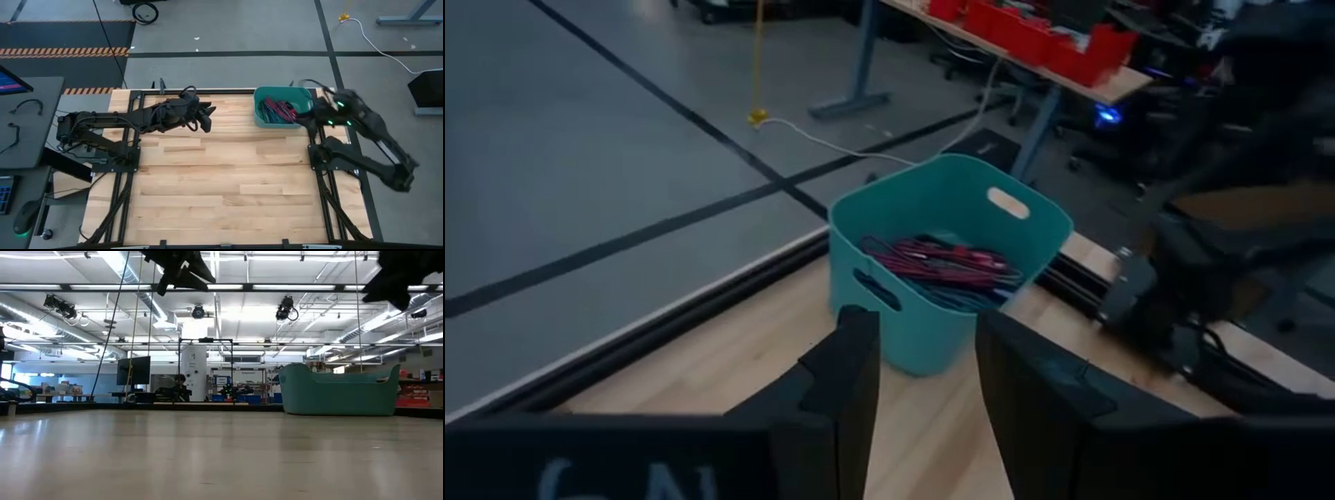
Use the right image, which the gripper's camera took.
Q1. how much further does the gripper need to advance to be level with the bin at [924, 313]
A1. It's 9.7 inches.

